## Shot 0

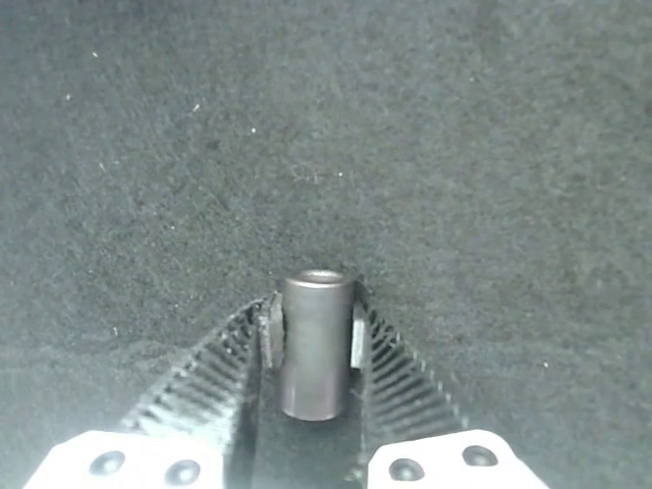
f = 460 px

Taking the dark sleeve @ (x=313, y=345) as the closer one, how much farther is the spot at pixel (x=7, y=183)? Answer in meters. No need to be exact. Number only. 0.05
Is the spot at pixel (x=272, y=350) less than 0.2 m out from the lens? yes
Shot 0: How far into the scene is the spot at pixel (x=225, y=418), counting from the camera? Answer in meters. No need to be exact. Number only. 0.09
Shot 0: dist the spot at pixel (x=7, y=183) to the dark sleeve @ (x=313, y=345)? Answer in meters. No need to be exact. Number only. 0.14
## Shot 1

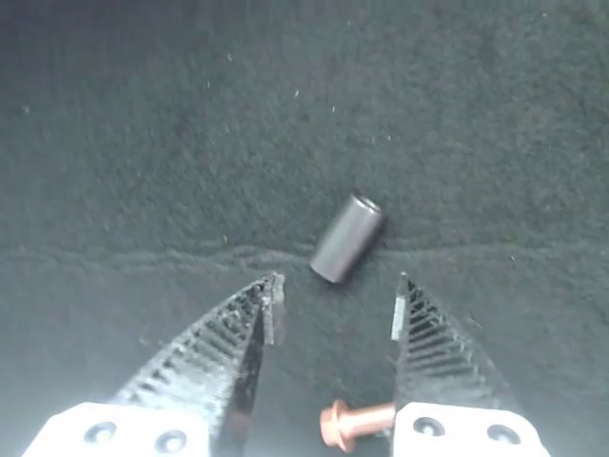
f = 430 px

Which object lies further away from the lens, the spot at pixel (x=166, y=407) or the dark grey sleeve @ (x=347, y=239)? dark grey sleeve @ (x=347, y=239)
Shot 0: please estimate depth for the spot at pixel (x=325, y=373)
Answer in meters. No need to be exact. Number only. 0.13
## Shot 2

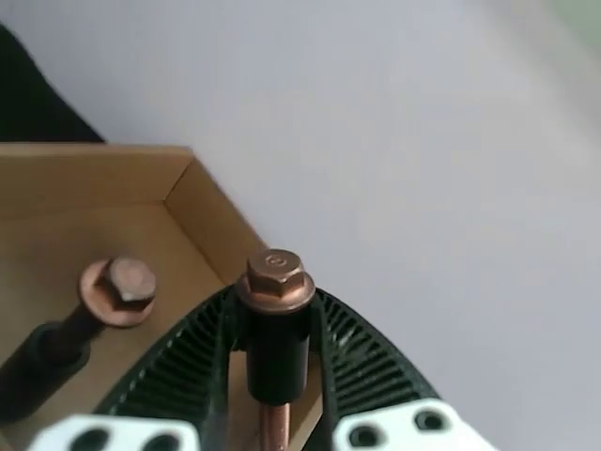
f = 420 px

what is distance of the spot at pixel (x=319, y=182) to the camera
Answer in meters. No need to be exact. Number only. 0.34
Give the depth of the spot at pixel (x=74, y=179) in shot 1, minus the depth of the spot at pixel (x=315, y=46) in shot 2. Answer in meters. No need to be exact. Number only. -0.07
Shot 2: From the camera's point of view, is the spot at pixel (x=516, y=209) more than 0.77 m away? no
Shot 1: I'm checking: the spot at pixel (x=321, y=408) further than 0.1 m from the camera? yes
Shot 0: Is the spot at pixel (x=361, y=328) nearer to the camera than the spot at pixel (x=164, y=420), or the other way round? spot at pixel (x=164, y=420)
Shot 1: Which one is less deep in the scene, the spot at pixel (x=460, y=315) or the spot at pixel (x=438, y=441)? spot at pixel (x=438, y=441)
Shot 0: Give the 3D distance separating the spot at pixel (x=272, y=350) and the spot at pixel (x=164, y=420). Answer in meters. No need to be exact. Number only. 0.04
